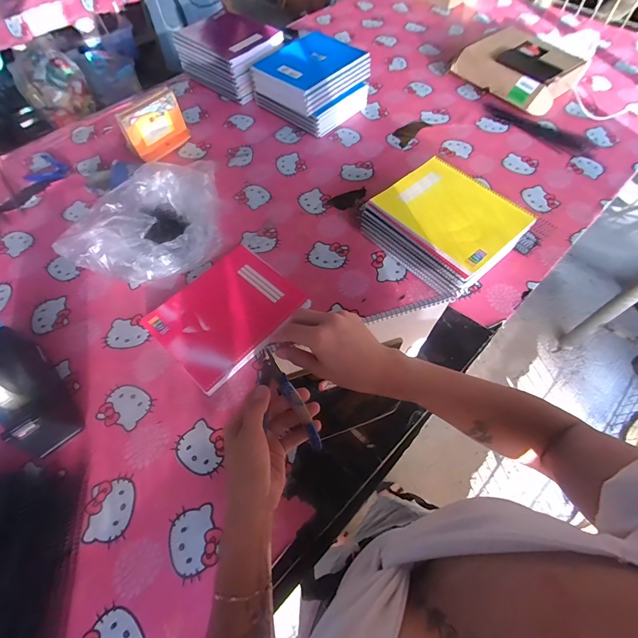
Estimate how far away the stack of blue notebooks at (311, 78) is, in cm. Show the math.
Edges: (251, 74), (370, 74)
True size ≈ 33.2 cm
Apparent size = 370 − 251 = 119 px
Focal length ≈ 350 px
Distance from the camera = focal length × true size / apparent size = 350 × 33.2 / 119 = 97.6 cm
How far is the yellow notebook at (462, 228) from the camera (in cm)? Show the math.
Edges: (408, 173), (507, 253)
True size ≈ 24.8 cm
Apparent size = √((507 − 408)² + (253 − 173)²) = 127 px
Distance from the camera = focal length × true size / apparent size = 350 × 24.8 / 127 = 68.3 cm
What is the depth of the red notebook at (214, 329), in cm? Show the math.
Edges: (175, 358), (274, 270)
True size ≈ 25.4 cm
Apparent size = √((274 − 175)² + (358 − 270)²) = 132 px
Distance from the camera = focal length × true size / apparent size = 350 × 25.4 / 132 = 67.3 cm
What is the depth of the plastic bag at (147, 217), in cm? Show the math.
Edges: (52, 246), (219, 203)
True size ≈ 36.8 cm
Apparent size = √((219 − 52)² + (246 − 203)²) = 172 px
Distance from the camera = focal length × true size / apparent size = 350 × 36.8 / 172 = 74.9 cm
